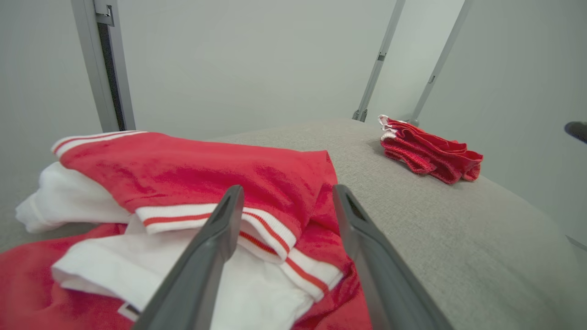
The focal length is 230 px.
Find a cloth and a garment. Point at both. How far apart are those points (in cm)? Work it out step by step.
Cloth: at (437, 157), depth ≈ 33.3 cm
Garment: at (166, 175), depth ≈ 13.3 cm
Gap in the image plane ≈ 29.2 cm
Depth gap = 33.3 − 13.3 = 20.0 cm
Distance = √(gap in the image plane² + depth gap²) = √(29.2² + 20.0²) = 35.4 cm
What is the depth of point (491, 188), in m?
0.384
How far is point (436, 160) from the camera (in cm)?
33.7
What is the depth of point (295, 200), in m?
0.134
